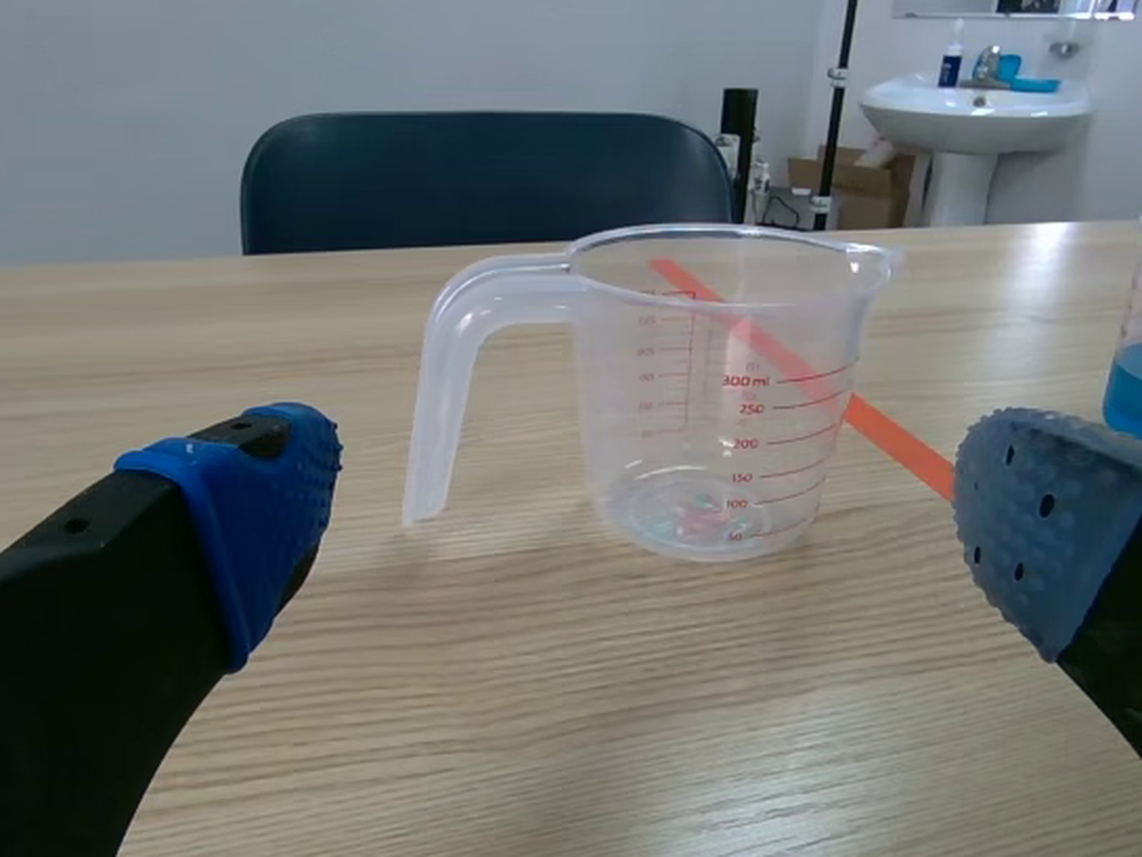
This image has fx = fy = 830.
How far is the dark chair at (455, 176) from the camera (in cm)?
74.3
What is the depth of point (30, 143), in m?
0.846
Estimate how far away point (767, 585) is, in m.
0.247
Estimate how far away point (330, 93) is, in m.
0.985
